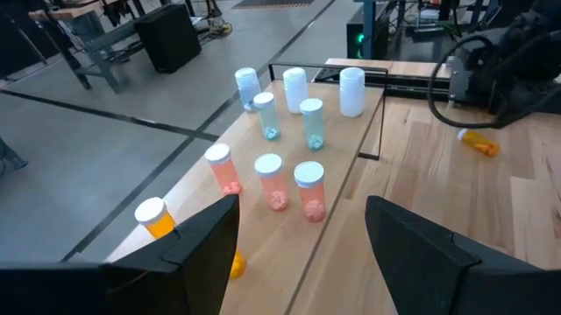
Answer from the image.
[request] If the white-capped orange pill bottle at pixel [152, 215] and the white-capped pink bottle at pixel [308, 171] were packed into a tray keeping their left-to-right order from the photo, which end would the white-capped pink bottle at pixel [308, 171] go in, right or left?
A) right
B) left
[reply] A
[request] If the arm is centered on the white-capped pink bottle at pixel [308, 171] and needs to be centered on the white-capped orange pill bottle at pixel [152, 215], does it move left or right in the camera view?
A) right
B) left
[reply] B
